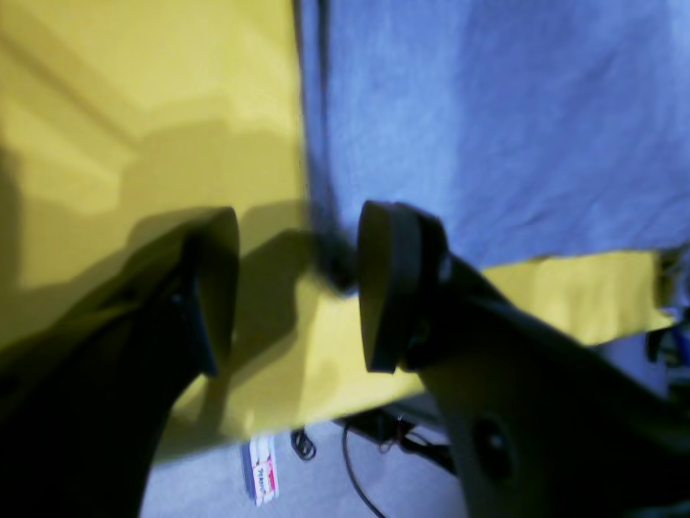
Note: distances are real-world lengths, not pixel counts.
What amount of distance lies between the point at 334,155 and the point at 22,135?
0.096 metres

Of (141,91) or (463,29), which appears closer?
(141,91)

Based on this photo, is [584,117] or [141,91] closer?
[141,91]

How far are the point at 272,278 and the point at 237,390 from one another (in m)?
0.038

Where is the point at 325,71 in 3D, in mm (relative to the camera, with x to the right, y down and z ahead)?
(-8, -70, 146)

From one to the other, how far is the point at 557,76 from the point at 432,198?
13.9 centimetres

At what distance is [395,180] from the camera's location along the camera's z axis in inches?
6.52

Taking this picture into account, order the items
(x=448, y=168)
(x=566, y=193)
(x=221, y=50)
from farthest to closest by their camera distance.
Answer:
(x=566, y=193), (x=448, y=168), (x=221, y=50)

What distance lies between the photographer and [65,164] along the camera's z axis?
0.318 ft

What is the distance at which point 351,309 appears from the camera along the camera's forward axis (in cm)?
15.1

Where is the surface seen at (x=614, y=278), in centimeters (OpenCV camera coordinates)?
(20.0, 1.5, 31.2)

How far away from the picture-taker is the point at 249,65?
0.129 m

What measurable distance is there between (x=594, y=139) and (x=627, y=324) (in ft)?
0.502

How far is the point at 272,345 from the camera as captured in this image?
132 mm

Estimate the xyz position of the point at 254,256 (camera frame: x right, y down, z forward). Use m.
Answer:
(-0.030, -0.001, 0.128)

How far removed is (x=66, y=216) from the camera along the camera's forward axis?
0.097 m

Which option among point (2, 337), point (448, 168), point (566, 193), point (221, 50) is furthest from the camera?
point (566, 193)

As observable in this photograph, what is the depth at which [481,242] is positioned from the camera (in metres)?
0.209

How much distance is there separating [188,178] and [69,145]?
0.032m

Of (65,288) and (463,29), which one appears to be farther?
(463,29)

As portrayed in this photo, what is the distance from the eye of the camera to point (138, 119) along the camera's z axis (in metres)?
0.108

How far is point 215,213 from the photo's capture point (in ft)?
0.393

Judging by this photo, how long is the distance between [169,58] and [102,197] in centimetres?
4.7
